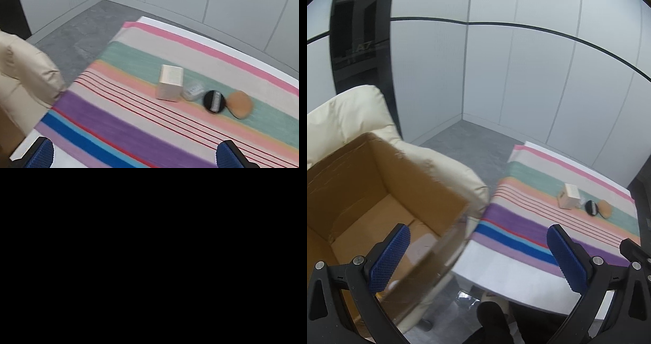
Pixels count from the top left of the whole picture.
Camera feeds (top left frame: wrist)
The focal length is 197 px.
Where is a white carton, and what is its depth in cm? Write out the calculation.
Position in the image: (170, 83)
Opposite edges: (167, 100), (174, 66)
Size in the image = sqrt((174 - 167)**2 + (100 - 66)**2) = 35 px
Real size ~ 7.0 cm
Depth = focal length * real size / size in the image = 197 * 7.0 / 35 = 39.4 cm
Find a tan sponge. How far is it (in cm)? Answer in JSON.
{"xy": [239, 105], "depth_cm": 37.4}
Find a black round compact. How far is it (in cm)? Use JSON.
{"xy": [214, 101], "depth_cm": 38.0}
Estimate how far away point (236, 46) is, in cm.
120.5
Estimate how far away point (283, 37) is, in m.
0.929
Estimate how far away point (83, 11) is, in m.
1.504
